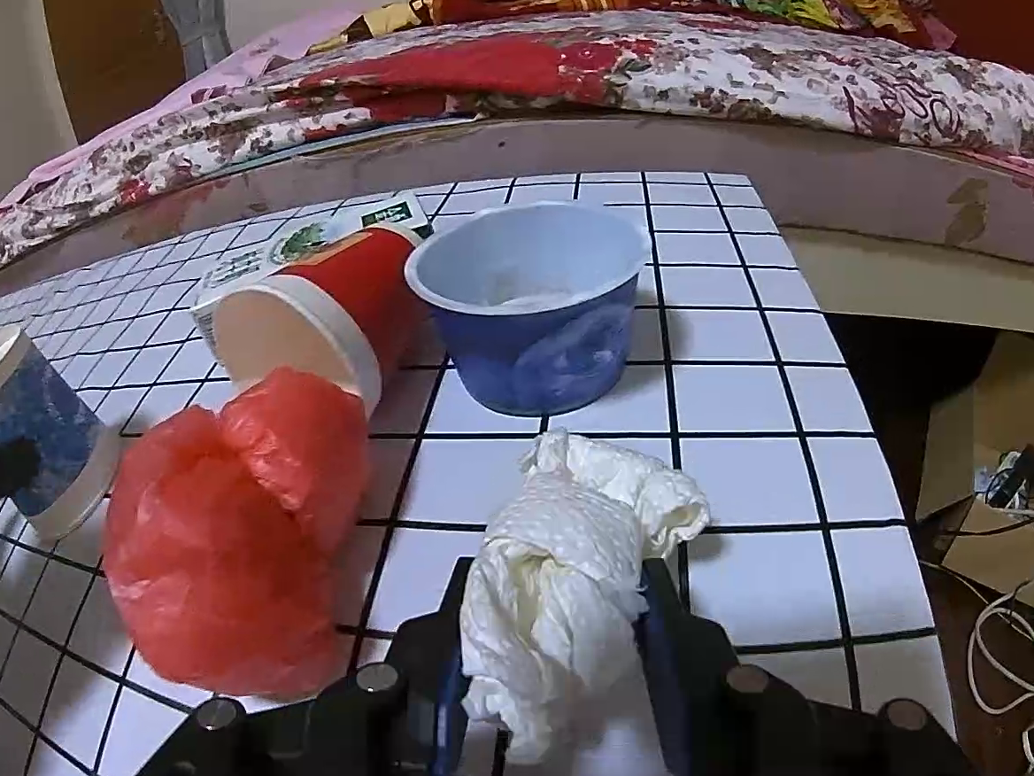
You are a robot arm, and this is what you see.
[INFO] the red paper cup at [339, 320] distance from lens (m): 0.162
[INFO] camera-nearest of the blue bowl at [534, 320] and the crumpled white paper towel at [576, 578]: crumpled white paper towel
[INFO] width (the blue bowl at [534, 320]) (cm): 7.7
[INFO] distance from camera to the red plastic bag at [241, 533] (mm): 112
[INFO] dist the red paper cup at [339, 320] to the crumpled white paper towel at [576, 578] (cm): 11.4
